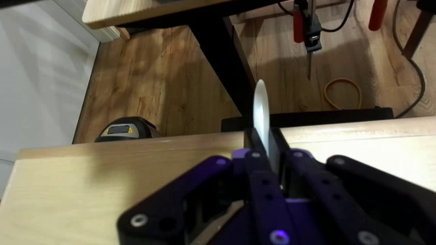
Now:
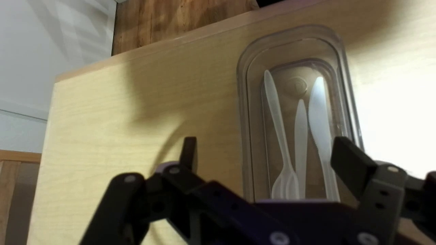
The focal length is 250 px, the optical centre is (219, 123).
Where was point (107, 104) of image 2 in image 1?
[63, 195]
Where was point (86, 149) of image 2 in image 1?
[35, 237]
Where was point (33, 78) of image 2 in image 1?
out of view
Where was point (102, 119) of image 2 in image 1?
[56, 209]
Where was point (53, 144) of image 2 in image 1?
[3, 225]
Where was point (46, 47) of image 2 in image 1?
[18, 82]
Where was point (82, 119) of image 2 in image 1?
[37, 204]
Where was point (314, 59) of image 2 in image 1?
hidden
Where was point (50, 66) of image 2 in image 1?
[18, 102]
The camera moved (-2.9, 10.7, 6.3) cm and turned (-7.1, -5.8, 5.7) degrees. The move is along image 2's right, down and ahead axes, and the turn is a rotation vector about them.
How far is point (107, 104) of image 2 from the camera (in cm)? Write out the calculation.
In image 1: (63, 195)
Lens distortion: small
Corrected for the turn = (63, 195) rotated by (7.1, 5.8, -5.7) degrees = (106, 172)
Disparity in y = 172 - 104 = 68 px
Pixels from centre = 172 - 123 = 49 px
Depth = (focal length * move down - pixels from centre * move ahead) / disparity = (250 * 10.7 - 49 * 6.3) / 68 = (2675 - 308.7) / 68 = 2366.3 / 68 = 34.8 cm
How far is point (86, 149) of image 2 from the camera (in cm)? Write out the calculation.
In image 1: (35, 237)
Lens distortion: small
Corrected for the turn = (35, 237) rotated by (7.1, 5.8, -5.7) degrees = (88, 210)
Disparity in y = 210 - 149 = 61 px
Pixels from centre = 210 - 123 = 87 px
Depth = (focal length * move down - pixels from centre * move ahead) / disparity = (250 * 10.7 - 87 * 6.3) / 61 = (2675 - 548.1) / 61 = 2126.9 / 61 = 34.9 cm
